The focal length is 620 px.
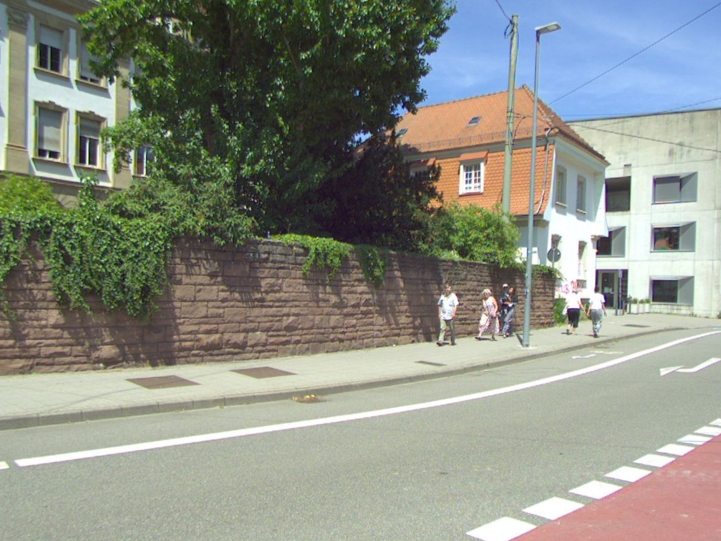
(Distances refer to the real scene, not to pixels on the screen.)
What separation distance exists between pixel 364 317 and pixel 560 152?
57.8ft

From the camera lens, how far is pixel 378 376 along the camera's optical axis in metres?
11.1

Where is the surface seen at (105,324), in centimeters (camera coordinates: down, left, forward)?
(89, 435, 1014)

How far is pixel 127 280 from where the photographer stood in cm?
1005

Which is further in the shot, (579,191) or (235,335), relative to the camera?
(579,191)

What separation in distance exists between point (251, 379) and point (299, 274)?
147 inches

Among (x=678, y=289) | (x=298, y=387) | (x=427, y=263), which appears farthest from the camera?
(x=678, y=289)

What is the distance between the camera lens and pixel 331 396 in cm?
955

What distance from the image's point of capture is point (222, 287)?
1178cm

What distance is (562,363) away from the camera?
14525 millimetres

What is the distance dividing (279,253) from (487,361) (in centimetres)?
512

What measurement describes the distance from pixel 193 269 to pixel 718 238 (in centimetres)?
4205

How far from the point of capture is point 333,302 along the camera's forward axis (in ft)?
46.4

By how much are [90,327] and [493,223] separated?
47.8 feet

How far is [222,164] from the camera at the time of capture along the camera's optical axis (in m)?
16.5

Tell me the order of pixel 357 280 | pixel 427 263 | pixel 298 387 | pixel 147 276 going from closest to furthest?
pixel 298 387 → pixel 147 276 → pixel 357 280 → pixel 427 263

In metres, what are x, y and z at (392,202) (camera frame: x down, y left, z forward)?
(-1.98, -0.93, 19.16)

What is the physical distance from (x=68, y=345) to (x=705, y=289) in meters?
44.2

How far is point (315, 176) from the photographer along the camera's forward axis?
576 inches

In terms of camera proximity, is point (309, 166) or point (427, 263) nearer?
point (309, 166)

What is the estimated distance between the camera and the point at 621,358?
52.0ft

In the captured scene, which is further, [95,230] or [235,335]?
[235,335]

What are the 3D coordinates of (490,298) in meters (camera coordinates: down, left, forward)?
(0.81, -3.86, 18.88)
